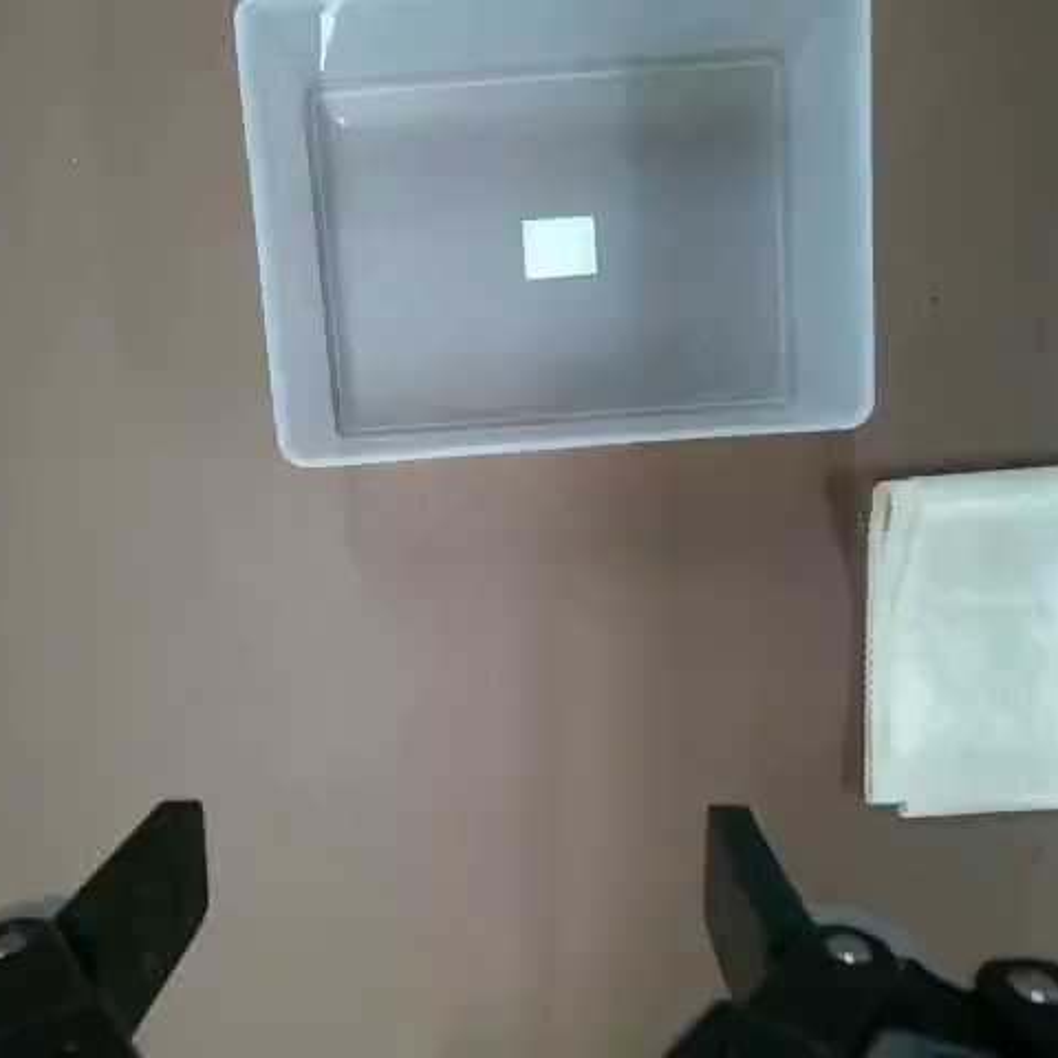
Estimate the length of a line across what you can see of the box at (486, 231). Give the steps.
True size ≈ 32.4 cm
Edge pixels: (255, 233), (870, 229)
Size in pixels = √((870 - 255)² + (233 - 229)²) = 615 px
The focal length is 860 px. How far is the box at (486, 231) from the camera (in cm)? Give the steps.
Depth = focal length × true size / size in pixels = 860 × 32.4 / 615 = 45.3 cm
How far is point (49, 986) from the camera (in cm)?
8.9
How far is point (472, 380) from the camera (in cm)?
55.9
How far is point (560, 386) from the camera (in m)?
0.560
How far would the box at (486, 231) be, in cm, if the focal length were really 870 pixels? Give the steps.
Depth = focal length × true size / size in pixels = 870 × 32.4 / 615 = 45.8 cm
